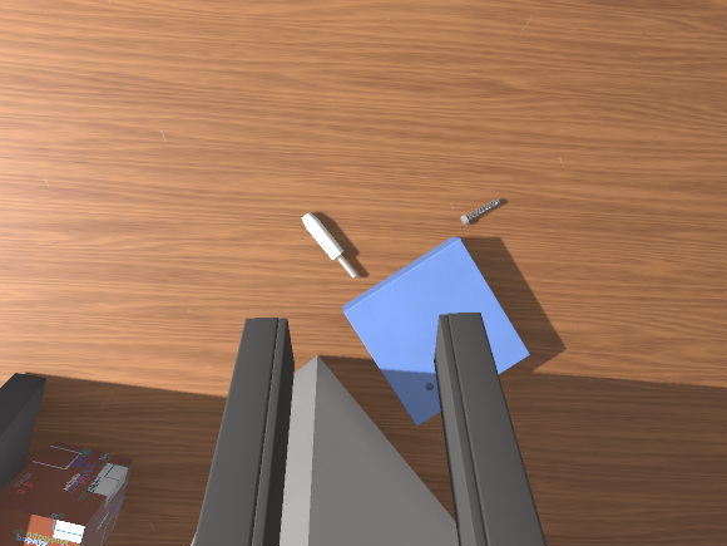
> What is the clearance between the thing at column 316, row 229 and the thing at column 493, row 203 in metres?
0.077 meters
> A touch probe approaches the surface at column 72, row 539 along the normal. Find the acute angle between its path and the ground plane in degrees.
90 deg
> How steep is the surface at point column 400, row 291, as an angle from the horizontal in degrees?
0 deg
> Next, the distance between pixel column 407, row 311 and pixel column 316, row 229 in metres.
0.078 meters
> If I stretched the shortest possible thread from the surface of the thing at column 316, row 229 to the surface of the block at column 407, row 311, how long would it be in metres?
0.012 meters
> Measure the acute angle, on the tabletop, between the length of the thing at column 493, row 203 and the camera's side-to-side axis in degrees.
29 deg
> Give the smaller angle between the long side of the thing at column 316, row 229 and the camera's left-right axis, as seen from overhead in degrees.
51 deg
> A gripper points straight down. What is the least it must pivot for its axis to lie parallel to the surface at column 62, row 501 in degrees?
0 deg
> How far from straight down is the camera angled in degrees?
8 deg
